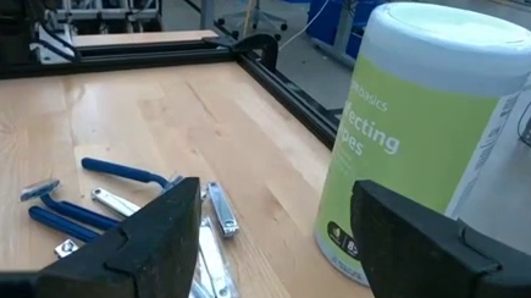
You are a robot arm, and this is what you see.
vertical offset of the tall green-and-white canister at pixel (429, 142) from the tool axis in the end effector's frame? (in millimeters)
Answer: You'd move 43 mm down.
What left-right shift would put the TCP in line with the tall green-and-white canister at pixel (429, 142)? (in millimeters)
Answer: Should be 113 mm right.
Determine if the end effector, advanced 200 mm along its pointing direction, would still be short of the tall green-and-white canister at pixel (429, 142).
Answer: No
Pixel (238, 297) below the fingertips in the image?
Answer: Yes.
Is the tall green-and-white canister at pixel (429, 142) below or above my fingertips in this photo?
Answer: In the photo, the tall green-and-white canister at pixel (429, 142) is above the fingertips.
